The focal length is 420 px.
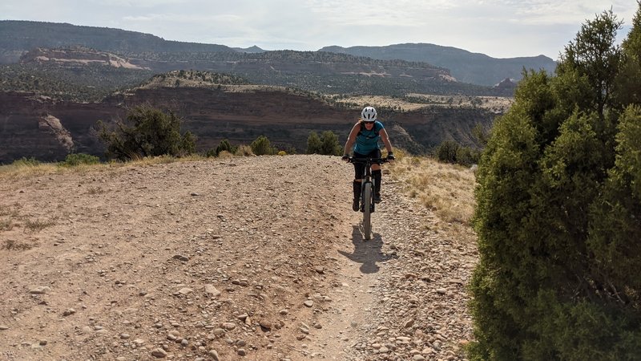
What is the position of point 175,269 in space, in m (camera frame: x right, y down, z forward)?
(-1.93, 1.17, 5.61)

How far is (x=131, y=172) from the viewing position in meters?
11.9

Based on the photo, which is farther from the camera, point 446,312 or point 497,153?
point 446,312

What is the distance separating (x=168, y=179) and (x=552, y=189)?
9.92 meters

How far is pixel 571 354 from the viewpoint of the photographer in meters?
2.67

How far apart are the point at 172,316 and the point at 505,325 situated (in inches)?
130

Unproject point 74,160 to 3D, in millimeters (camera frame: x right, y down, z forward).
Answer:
(-8935, -743, 15406)

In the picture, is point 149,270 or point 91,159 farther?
point 91,159

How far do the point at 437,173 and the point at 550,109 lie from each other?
11.5m

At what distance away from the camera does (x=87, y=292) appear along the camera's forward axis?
4.96m

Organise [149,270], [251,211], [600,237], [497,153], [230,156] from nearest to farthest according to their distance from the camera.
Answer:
[600,237] → [497,153] → [149,270] → [251,211] → [230,156]

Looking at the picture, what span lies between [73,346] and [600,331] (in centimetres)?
433

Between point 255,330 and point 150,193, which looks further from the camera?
point 150,193

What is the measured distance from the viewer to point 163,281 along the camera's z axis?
5250 millimetres

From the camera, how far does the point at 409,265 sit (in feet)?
21.3

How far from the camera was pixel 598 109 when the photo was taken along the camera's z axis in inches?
118

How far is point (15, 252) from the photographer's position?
5934mm

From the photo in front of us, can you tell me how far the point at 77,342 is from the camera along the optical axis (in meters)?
4.08

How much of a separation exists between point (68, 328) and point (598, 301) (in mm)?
4677

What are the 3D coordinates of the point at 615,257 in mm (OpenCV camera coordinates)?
(1742, 451, 2498)

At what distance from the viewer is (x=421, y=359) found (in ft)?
14.0

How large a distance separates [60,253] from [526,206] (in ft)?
19.7

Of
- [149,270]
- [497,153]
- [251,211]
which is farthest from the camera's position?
[251,211]
